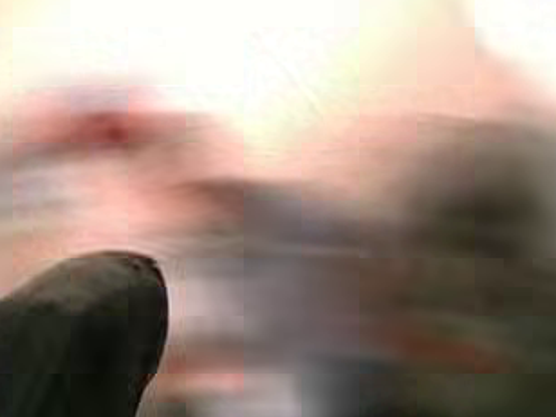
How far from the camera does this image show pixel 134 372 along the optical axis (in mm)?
90

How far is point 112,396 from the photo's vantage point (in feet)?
0.270

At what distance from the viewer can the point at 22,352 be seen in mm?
72

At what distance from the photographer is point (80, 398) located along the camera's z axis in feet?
0.244
